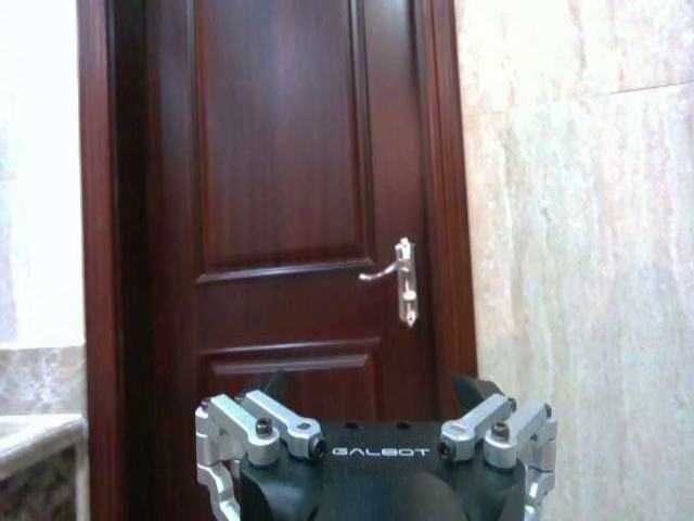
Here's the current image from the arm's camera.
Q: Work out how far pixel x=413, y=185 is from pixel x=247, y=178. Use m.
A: 0.394
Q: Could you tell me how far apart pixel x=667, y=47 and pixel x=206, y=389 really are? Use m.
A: 1.093
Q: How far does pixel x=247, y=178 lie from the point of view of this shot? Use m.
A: 0.849
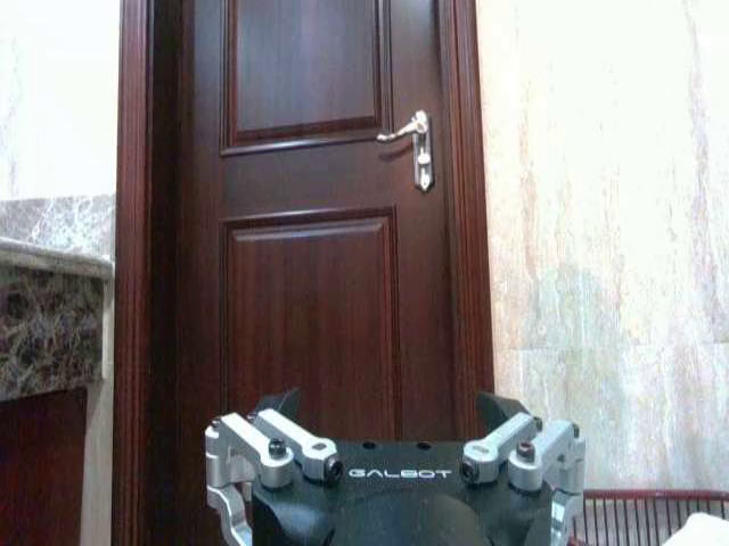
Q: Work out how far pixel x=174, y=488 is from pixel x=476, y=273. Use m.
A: 0.791
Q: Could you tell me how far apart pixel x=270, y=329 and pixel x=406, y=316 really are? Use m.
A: 0.325
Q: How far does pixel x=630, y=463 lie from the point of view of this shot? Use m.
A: 0.685
